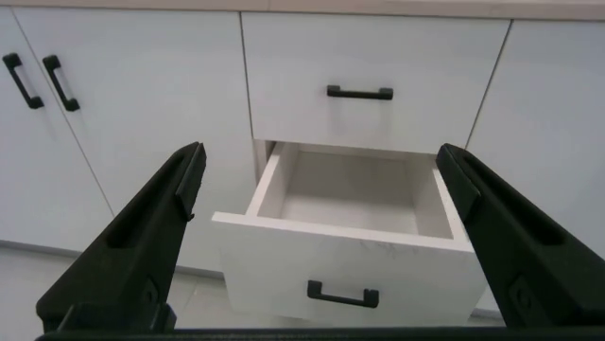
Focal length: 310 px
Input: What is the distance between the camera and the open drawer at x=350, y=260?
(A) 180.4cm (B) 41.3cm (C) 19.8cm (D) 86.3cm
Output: (B) 41.3cm
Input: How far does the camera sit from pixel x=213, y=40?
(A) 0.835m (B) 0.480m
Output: (B) 0.480m
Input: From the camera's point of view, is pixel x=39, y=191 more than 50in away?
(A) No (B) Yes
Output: (A) No
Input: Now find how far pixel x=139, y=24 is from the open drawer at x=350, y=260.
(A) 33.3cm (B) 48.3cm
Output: (B) 48.3cm
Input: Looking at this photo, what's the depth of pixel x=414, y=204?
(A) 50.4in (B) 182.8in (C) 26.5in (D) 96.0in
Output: (C) 26.5in
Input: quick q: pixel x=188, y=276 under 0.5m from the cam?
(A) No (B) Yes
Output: (A) No
